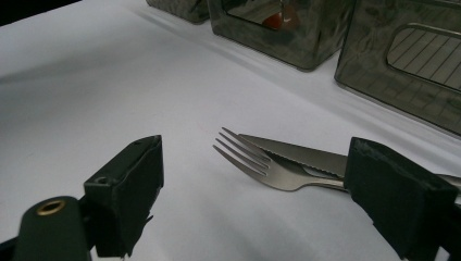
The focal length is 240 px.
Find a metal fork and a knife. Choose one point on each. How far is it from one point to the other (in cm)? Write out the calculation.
Metal fork: pixel (274, 171), depth: about 15.5 cm
Knife: pixel (325, 161), depth: about 15.1 cm
Offset across the image: about 3.3 cm
Depth offset = 15.5 - 15.1 = 0.4 cm
Total distance = sqrt(offset across the image^2 + depth offset^2) = sqrt(3.3^2 + 0.4^2) = 3.3 cm
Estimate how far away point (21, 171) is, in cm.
18.8
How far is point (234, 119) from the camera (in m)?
0.20
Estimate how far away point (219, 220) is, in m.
0.14
